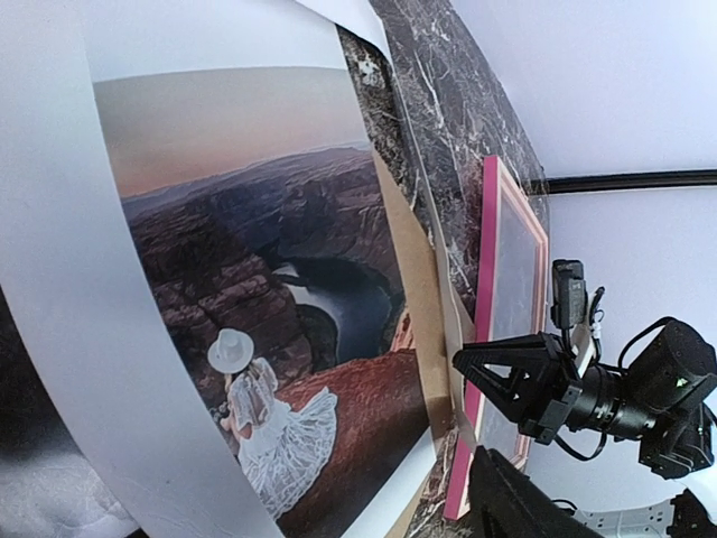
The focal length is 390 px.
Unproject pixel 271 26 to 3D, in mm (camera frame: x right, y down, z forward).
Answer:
(-44, -141, 189)

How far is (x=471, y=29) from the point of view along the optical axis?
0.479 m

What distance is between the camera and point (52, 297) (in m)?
0.108

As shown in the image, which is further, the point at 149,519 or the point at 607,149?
the point at 607,149

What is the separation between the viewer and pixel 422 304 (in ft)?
1.013

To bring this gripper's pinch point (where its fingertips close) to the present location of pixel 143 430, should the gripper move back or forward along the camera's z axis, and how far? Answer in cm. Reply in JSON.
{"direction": "forward", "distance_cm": 4.1}

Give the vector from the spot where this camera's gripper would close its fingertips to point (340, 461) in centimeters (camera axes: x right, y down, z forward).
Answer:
(-0.8, 6.9, 13.5)

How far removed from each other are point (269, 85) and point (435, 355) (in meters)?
0.251

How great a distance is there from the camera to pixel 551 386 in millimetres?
275

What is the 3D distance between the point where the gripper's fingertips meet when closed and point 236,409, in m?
0.097

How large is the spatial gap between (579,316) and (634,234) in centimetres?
69.6

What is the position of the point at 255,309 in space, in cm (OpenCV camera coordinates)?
(-4.5, 1.9, 18.3)

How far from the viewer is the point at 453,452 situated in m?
0.378

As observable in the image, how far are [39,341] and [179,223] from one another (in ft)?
0.247

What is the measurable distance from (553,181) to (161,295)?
38.86 inches

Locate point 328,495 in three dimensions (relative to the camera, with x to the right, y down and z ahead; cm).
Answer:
(-1.3, 14.5, 21.8)

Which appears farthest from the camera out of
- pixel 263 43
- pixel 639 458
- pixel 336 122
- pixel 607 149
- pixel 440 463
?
pixel 607 149

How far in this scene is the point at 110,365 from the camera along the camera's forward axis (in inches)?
4.93

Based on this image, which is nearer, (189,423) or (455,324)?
(189,423)

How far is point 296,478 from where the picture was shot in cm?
19.8

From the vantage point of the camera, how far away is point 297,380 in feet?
0.663

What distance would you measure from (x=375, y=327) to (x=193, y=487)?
154 millimetres

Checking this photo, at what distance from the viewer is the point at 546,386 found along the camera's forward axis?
277 millimetres

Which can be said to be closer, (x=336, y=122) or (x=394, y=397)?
(x=336, y=122)

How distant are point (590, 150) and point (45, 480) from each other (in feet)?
3.149

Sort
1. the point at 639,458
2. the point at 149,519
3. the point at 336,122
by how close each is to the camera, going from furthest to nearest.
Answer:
1. the point at 639,458
2. the point at 336,122
3. the point at 149,519

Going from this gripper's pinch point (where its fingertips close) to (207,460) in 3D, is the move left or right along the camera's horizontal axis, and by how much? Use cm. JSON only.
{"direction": "left", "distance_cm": 6.8}
